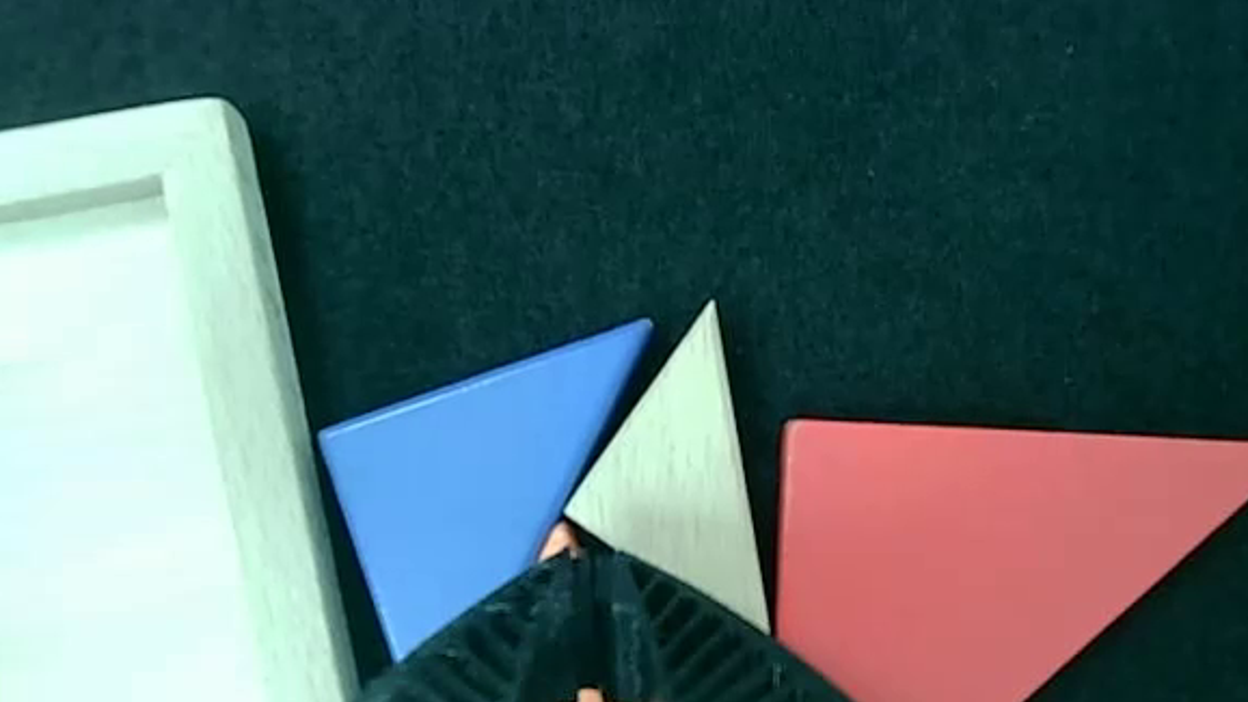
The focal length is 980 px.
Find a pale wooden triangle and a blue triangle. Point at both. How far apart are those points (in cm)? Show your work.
Pale wooden triangle: at (681, 487), depth ≈ 13.2 cm
Blue triangle: at (482, 478), depth ≈ 13.2 cm
Gap in the image plane ≈ 2.7 cm
Depth gap = 13.2 − 13.2 = 0.0 cm
Distance = √(gap in the image plane² + depth gap²) = √(2.7² + 0.0²) = 2.7 cm
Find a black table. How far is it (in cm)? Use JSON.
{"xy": [964, 141], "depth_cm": 13.9}
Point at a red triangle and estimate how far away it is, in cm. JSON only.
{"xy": [964, 549], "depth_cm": 13.1}
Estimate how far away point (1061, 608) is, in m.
0.131
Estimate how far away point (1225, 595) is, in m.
0.138
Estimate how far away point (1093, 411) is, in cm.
13.9
